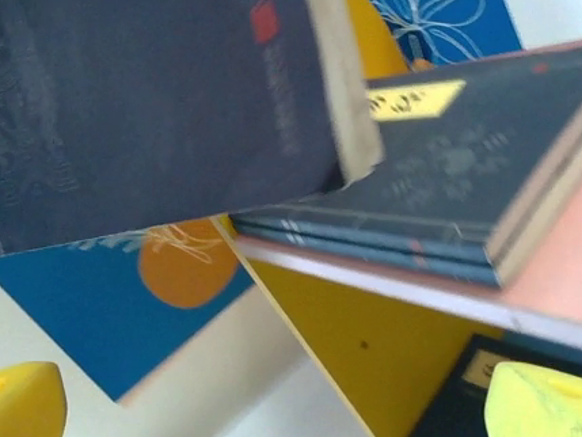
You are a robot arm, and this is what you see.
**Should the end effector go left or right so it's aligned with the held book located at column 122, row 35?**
left

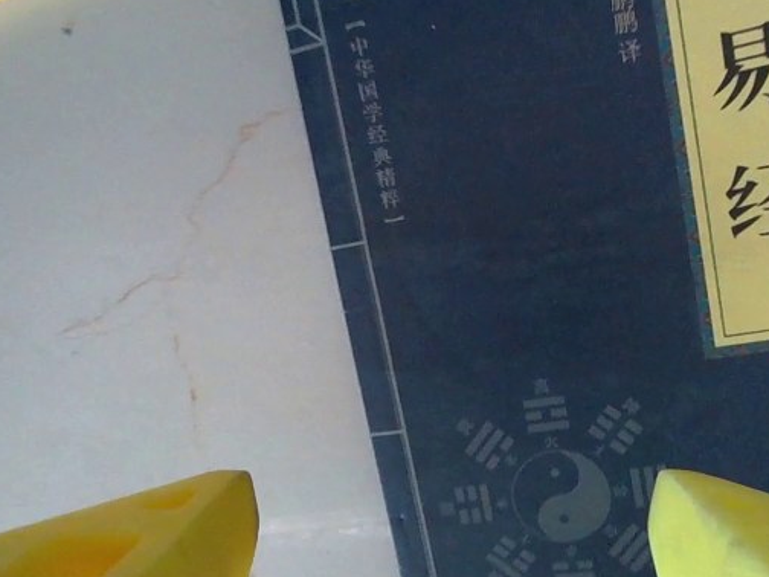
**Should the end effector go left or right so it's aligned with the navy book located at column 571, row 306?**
right

